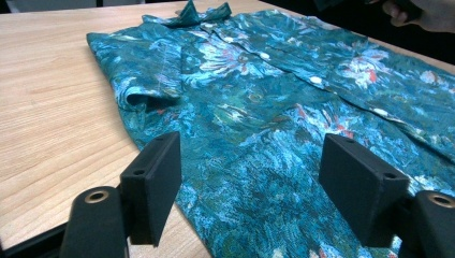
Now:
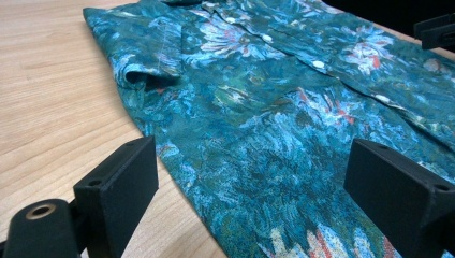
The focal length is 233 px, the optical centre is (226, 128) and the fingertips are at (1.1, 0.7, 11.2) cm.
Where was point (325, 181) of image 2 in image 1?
[326, 198]
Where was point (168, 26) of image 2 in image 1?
[168, 48]
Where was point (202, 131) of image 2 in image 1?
[202, 151]
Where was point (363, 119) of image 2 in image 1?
[362, 134]
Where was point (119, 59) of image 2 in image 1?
[120, 82]
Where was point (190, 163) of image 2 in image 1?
[190, 184]
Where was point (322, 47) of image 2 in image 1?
[319, 63]
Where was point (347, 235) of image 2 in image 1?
[350, 255]
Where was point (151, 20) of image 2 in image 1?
[152, 43]
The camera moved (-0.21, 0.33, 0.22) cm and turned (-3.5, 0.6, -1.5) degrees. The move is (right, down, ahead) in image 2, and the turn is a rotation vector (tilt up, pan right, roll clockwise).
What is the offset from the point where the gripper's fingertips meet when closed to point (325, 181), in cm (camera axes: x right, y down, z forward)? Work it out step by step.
In image 1: (326, 198)
Lens distortion: small
Without the rotation = (326, 198) rotated by (3.5, -0.6, 1.5) degrees = (320, 185)
Parallax in x = 320 − 325 = -5 px, too small to triangulate
Depth ≈ 14.7 cm
Right of the camera = (x − centre x) × depth ÷ focal length = (325 − 226) × 14.7 ÷ 233 = 6.2 cm
Down from the camera = (y − centre y) × depth ÷ focal length = (181 − 128) × 14.7 ÷ 233 = 3.3 cm
From the fingertips = (right, down, depth) − fingertips = (6.2, 3.3, 14.7) − (1.1, 0.7, 11.2) = (5.1, 2.6, 3.5) cm
Between the fingers? no
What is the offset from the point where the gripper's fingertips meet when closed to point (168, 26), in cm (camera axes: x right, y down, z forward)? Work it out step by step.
In image 1: (168, 48)
Lens distortion: small
Without the rotation = (168, 48) rotated by (3.5, -0.6, 1.5) degrees = (166, 30)
Parallax in y = 30 − 26 = 4 px, too small to triangulate
Depth ≈ 27.5 cm
Right of the camera = (x − centre x) × depth ÷ focal length = (168 − 226) × 27.5 ÷ 233 = -6.8 cm
Down from the camera = (y − centre y) × depth ÷ focal length = (26 − 128) × 27.5 ÷ 233 = -12.0 cm
From the fingertips = (right, down, depth) − fingertips = (-6.8, -12.0, 27.5) − (1.1, 0.7, 11.2) = (-7.9, -12.7, 16.3) cm
Between the fingers? no
